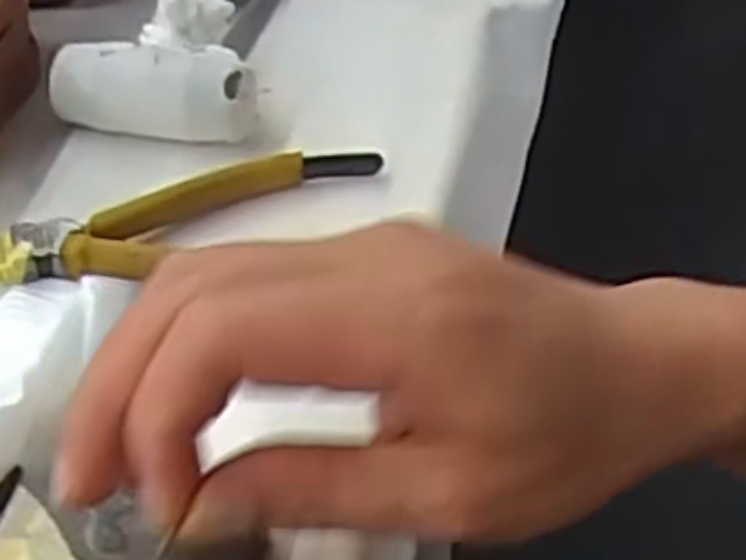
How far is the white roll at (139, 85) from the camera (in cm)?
43.2
